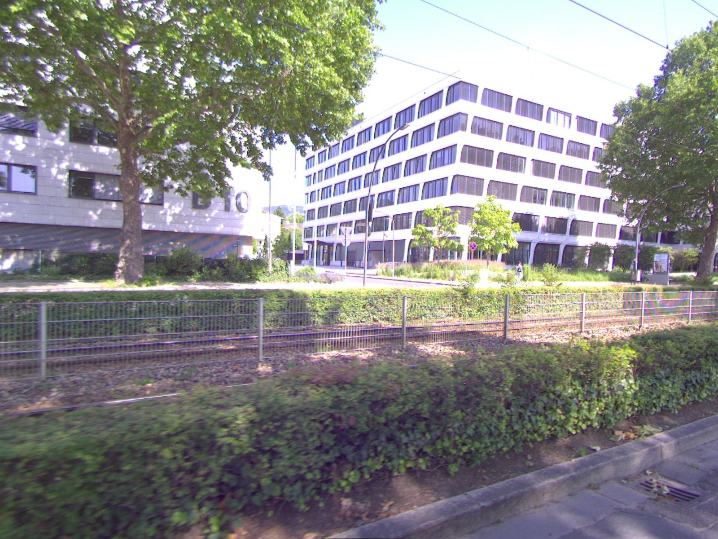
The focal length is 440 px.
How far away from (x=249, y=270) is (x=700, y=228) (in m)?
45.4

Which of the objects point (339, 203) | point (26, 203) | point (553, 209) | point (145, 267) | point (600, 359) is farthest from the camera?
point (339, 203)

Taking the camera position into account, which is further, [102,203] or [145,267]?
[102,203]

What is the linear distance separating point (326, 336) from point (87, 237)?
27.0m

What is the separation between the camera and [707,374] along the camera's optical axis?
479cm

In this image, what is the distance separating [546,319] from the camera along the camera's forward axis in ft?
36.4

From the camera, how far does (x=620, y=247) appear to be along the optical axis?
47500 millimetres

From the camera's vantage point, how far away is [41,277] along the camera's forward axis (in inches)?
789

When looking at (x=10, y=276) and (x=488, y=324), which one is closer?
(x=488, y=324)

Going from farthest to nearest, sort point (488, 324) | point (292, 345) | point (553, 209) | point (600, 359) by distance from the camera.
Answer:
point (553, 209) > point (488, 324) > point (292, 345) > point (600, 359)

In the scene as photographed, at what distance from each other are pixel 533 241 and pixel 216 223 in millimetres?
43527

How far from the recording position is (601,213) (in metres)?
65.4

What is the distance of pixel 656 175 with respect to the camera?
136ft

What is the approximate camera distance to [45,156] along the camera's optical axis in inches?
1054

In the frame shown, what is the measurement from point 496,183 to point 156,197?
131ft

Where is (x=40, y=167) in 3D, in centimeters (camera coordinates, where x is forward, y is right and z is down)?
(2667, -1892, -579)

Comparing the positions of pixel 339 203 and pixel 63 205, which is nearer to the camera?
pixel 63 205

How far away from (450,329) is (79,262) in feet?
66.3

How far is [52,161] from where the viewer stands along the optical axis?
2695 cm

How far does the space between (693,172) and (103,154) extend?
154 ft

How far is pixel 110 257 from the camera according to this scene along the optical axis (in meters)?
22.2

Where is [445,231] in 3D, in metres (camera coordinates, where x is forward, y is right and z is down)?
(52.93, 10.45, -4.39)

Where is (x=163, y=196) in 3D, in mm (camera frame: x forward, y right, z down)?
(29908, -13081, -4688)
